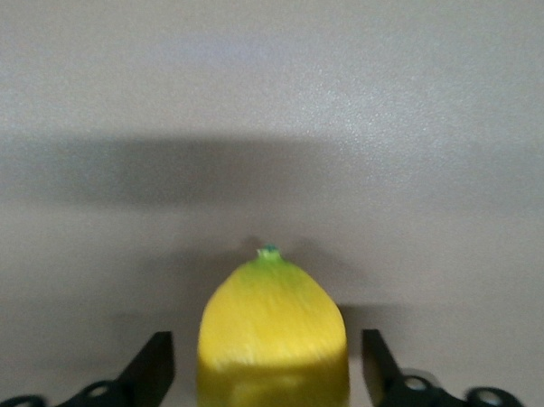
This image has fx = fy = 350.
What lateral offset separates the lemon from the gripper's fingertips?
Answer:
Something like 0.4 cm right.
